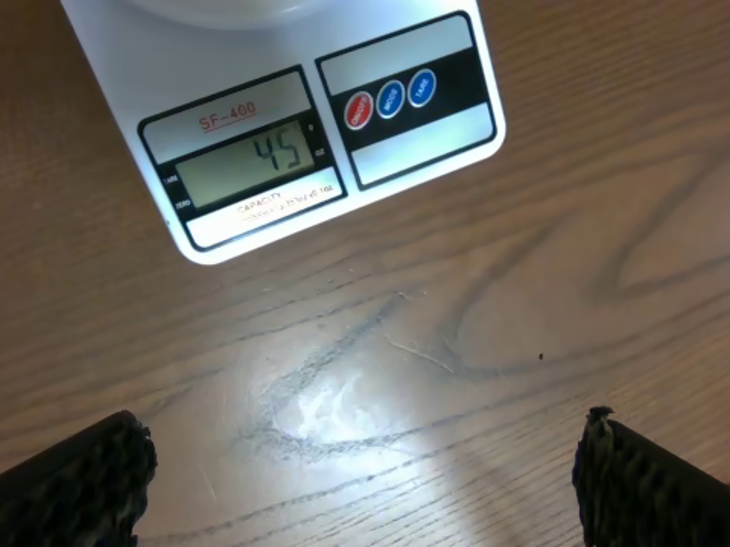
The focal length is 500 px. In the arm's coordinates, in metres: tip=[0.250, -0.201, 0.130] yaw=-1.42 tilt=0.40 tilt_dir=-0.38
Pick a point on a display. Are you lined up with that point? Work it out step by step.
Display: pixel (268, 157)
Where the gripper would land: (302, 313)
Error right in the picture ~ -0.015 m
Error up in the picture ~ 0.068 m
Picture right, in the arm's axes = (cos(yaw), sin(yaw)) = (cos(-1.42), sin(-1.42)) = (0.150, -0.989)
Picture up, in the arm's axes = (-sin(yaw), cos(yaw)) = (0.989, 0.150)
Move = error right * picture right + error up * picture up = -0.015 * (0.150, -0.989) + 0.068 * (0.989, 0.150) = (0.065, 0.025) m
Target = tip + move = (0.250, -0.201) + (0.065, 0.025) = (0.315, -0.176) m
Length of the move = sqrt(0.065**2 + 0.025**2) = 0.070 m
Lined up (within 0.02 m)? 0.070 >= 0.02, so no
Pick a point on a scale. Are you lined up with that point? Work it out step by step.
Scale: pixel (289, 119)
Where the gripper would land: (302, 313)
Error right in the picture ~ -0.007 m
Error up in the picture ~ 0.083 m
Picture right, in the arm's axes = (cos(yaw), sin(yaw)) = (cos(-1.42), sin(-1.42)) = (0.150, -0.989)
Picture up, in the arm's axes = (-sin(yaw), cos(yaw)) = (0.989, 0.150)
Move = error right * picture right + error up * picture up = -0.007 * (0.150, -0.989) + 0.083 * (0.989, 0.150) = (0.081, 0.019) m
Target = tip + move = (0.250, -0.201) + (0.081, 0.019) = (0.331, -0.182) m
Length of the move = sqrt(0.081**2 + 0.019**2) = 0.083 m
Lined up (within 0.02 m)? 0.083 >= 0.02, so no
